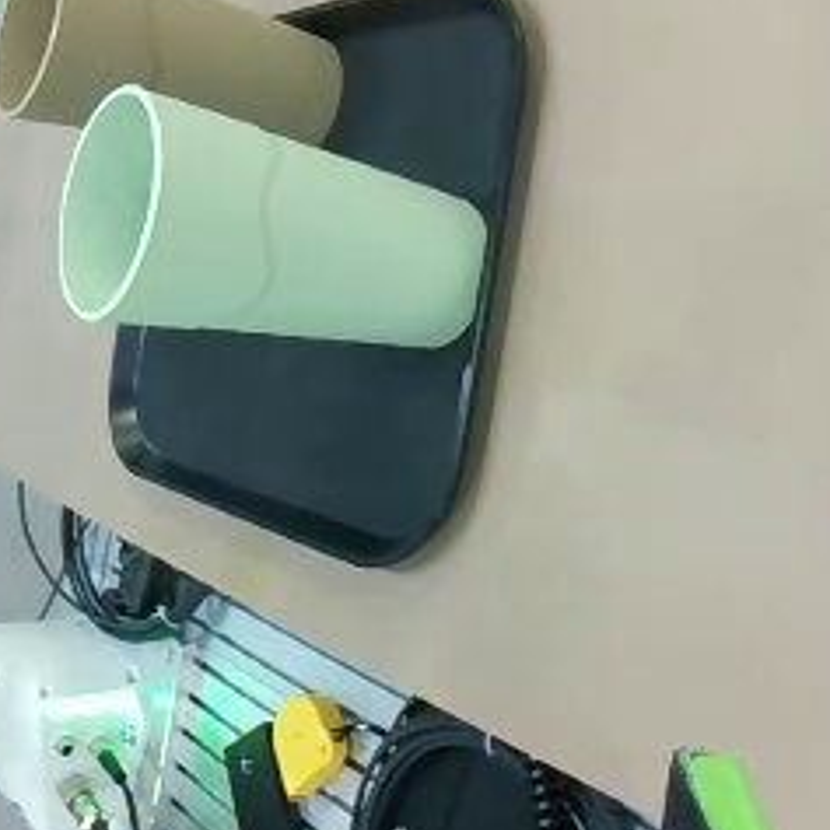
If a printer prints this photo starting from its top edge, which of the mint cup near (204, 222) or the tan cup near (89, 22) gets printed first?
[1] the mint cup
[2] the tan cup
2
If the picture stays fixed, which way must the frame move to put the mint cup near (204, 222) in the centre, right or left?
[1] left
[2] right
1
If a hook dragged the tan cup near (89, 22) horizontally until it reached the nearer side edge of the picture, would it move right or left?
[1] right
[2] left
2
With columns numbered from the right edge, is the column shift that would bring the tan cup near (89, 22) to the centre positive or negative?
[1] negative
[2] positive
1
With y pointing up, when moving the mouse from the tan cup near (89, 22) to the mint cup near (204, 222), is the vertical offset positive or negative?
[1] positive
[2] negative
2
Suppose the mint cup near (204, 222) and a cup placed at the exact middle of the image trade positions. Which way does the mint cup near (204, 222) travel, left or right?
[1] right
[2] left
1
